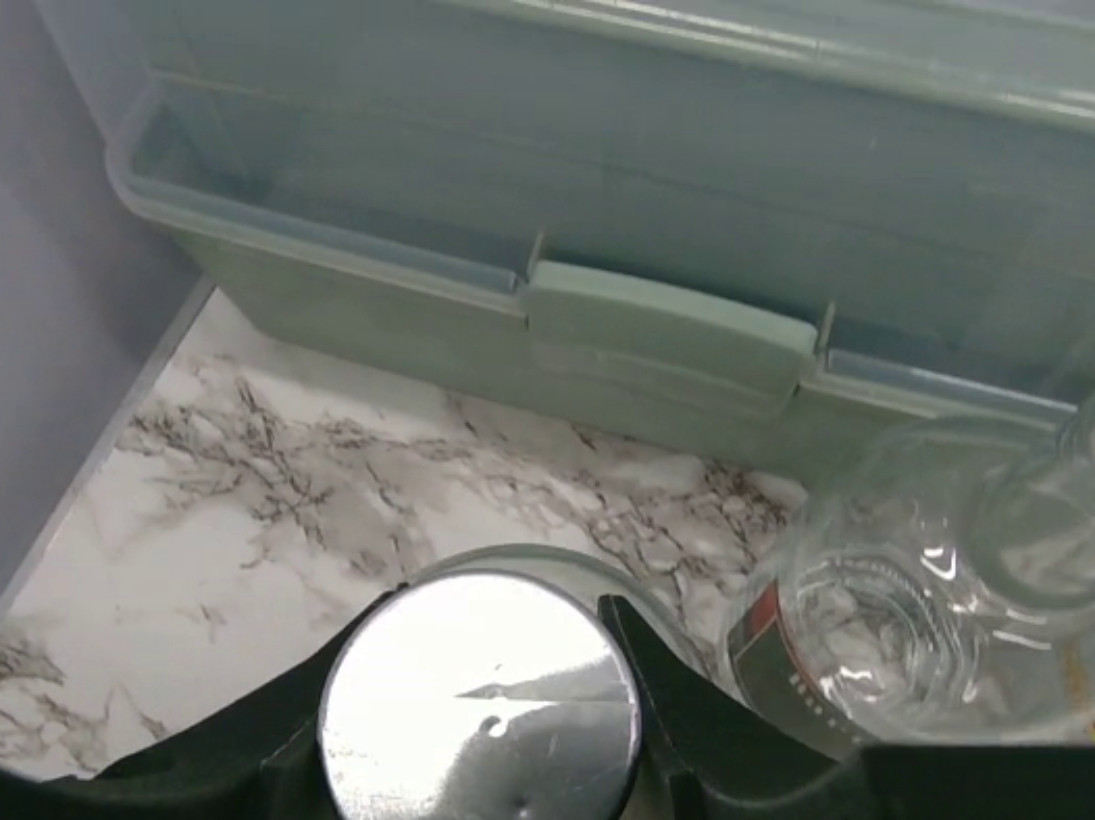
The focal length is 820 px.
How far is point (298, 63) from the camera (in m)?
0.23
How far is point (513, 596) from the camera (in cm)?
8.9
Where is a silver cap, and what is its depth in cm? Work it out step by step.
Pixel: (481, 716)
Opposite edges: (328, 774), (635, 697)
Span in the image = √((635 − 328)² + (774 − 697)²) = 317 px
Physical span ≈ 3.3 cm
Depth = focal length × physical span / span in the image = 820 × 3.3 / 317 = 8.5 cm
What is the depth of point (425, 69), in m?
0.21
